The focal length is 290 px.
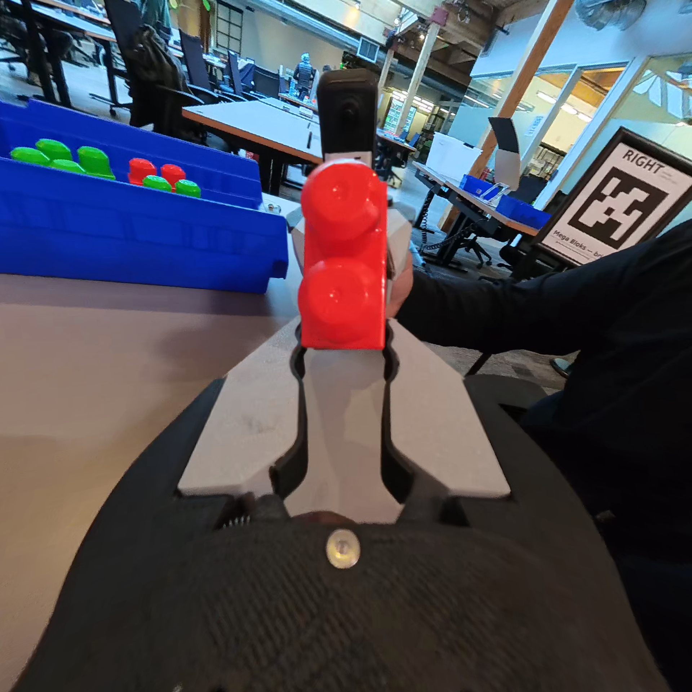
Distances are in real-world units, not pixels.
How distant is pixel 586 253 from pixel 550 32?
397.0cm

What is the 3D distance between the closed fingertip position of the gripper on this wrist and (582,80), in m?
6.313

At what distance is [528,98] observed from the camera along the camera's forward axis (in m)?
4.569

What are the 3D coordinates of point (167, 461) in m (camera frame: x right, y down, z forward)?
(-0.042, 0.027, 0.068)

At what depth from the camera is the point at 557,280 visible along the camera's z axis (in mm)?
405

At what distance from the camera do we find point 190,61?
2.261m

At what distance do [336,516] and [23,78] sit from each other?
19.140 ft

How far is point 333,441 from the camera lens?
0.770ft

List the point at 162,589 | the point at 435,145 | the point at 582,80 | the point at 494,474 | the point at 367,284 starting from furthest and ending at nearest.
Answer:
1. the point at 582,80
2. the point at 435,145
3. the point at 367,284
4. the point at 494,474
5. the point at 162,589

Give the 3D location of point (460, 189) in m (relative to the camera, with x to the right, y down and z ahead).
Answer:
(0.941, -1.285, 2.389)

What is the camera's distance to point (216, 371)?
0.252 metres

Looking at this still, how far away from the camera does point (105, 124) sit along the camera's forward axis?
35.2 cm

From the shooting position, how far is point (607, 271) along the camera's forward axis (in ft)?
1.171

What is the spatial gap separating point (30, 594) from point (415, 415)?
0.624 feet

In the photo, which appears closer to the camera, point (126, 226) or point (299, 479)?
point (299, 479)

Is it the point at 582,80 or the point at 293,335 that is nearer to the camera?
the point at 293,335

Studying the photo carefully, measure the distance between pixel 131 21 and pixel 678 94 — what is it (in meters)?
5.265

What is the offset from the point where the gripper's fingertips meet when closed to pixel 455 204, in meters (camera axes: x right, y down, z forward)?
(0.964, -1.235, 2.404)

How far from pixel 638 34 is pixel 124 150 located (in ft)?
18.525

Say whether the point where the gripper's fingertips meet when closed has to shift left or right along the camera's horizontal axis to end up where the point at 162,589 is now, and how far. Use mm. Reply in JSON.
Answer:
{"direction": "left", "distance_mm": 28}

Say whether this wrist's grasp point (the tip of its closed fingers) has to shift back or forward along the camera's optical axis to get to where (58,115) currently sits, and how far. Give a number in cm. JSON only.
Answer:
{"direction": "forward", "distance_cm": 18.0}

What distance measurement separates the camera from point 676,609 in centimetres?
25.6

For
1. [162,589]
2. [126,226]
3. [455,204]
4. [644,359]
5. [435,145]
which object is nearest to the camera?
[162,589]

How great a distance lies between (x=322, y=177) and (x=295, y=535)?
0.315 feet

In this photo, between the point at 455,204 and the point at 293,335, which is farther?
the point at 455,204

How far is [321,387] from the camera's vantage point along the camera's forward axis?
27.5 centimetres

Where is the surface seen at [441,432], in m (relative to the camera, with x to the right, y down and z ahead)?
(0.025, 0.022, 0.075)
